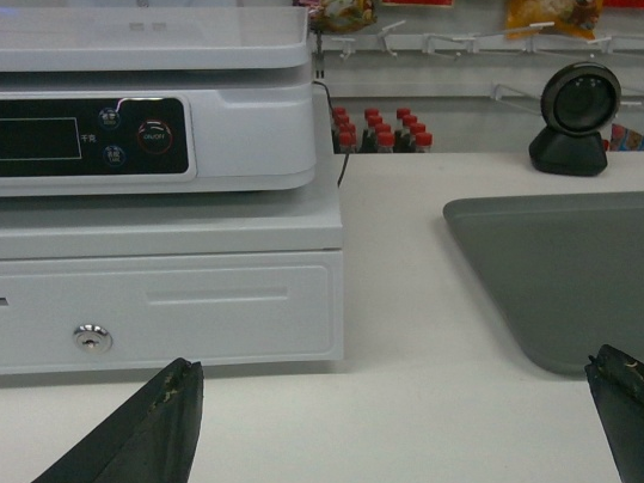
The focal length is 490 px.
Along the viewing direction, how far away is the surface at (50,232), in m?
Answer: I'd say 0.261 meters.
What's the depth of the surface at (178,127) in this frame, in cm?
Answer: Around 24.3 centimeters.
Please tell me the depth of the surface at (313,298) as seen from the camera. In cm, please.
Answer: The depth is 28.3 centimeters.
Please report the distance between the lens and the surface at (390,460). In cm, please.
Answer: I'd say 25.3 centimeters.
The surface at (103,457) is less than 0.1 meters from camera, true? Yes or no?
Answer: Yes.
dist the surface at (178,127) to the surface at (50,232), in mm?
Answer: roughly 90 millimeters
